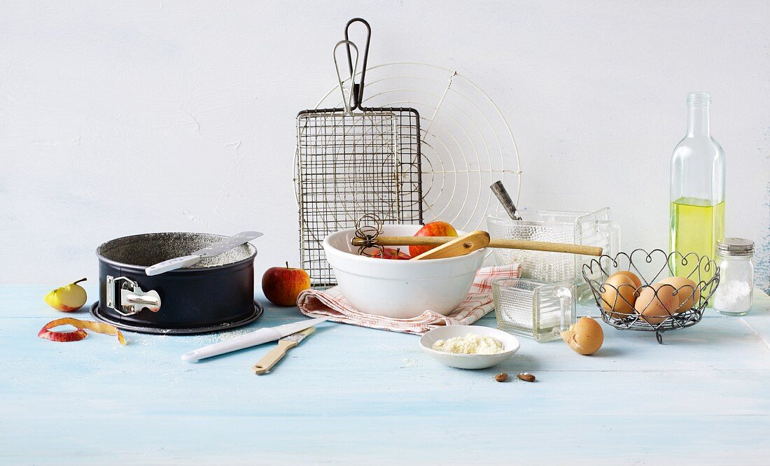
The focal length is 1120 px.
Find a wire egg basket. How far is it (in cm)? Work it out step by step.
Position in the image: (652, 292)
Edges: (591, 289), (715, 289)
Span in the image = 715 - 591 = 124 px
Real span ~ 16.2 cm
Depth = focal length * real span / span in the image = 1120 * 16.2 / 124 = 146.3 cm
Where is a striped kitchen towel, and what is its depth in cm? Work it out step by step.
Position in the image: (411, 325)
Edges: (302, 313), (519, 276)
Span in the image = sqrt((519 - 302)**2 + (313 - 276)**2) = 220 px
Real span ~ 31.0 cm
Depth = focal length * real span / span in the image = 1120 * 31.0 / 220 = 157.8 cm
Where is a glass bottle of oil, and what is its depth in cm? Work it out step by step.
Position in the image: (697, 190)
Edges: (694, 280), (700, 93)
Span in the image = sqrt((700 - 694)**2 + (280 - 93)**2) = 187 px
Real span ~ 27.2 cm
Depth = focal length * real span / span in the image = 1120 * 27.2 / 187 = 162.9 cm
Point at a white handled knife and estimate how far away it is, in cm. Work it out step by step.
Position in the image: (251, 339)
Edges: (182, 359), (328, 318)
Span in the image = sqrt((328 - 182)**2 + (359 - 318)**2) = 152 px
Real span ~ 19.5 cm
Depth = focal length * real span / span in the image = 1120 * 19.5 / 152 = 143.7 cm
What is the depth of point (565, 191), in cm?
189.8
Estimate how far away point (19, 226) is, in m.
1.951
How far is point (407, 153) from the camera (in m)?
1.835
